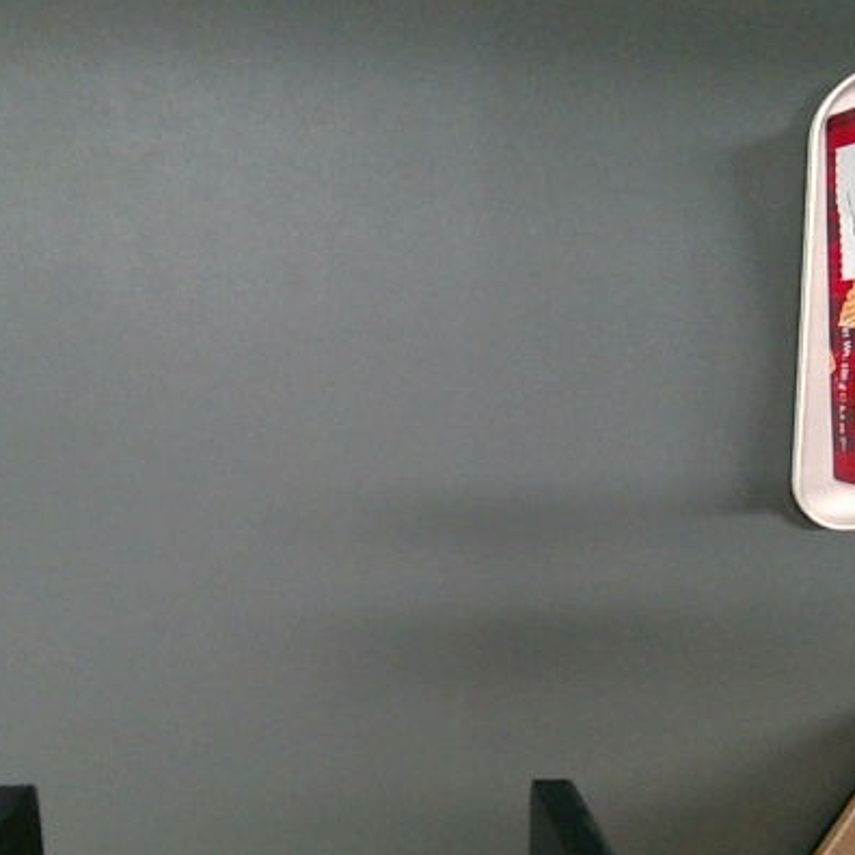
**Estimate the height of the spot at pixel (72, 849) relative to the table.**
about 0.0 centimetres

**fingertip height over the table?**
about 37.4 centimetres

